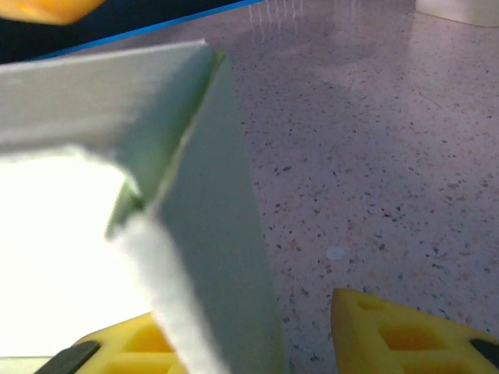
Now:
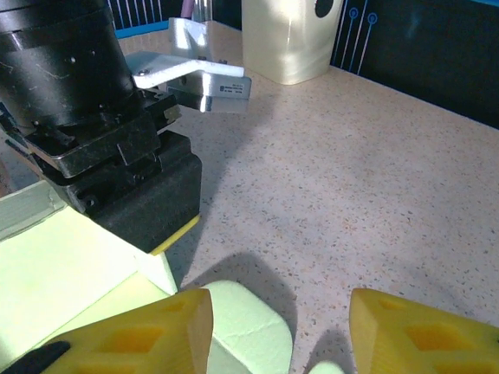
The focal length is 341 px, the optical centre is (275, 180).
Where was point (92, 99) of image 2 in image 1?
moved
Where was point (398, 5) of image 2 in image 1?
out of view
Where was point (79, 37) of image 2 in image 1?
moved
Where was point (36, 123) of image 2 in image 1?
moved
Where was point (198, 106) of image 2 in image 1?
moved
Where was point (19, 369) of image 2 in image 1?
on the gripper
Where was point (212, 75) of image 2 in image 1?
moved
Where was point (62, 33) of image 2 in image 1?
moved
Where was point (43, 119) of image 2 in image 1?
moved
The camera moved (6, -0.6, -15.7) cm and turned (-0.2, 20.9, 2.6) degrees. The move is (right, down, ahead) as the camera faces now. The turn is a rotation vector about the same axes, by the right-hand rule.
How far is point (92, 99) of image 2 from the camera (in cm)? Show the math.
In image 1: it moved, so can't triangulate
Depth ≈ 14.1 cm
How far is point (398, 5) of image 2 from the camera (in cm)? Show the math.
In image 1: out of view, so can't triangulate
Depth ≈ 53.0 cm
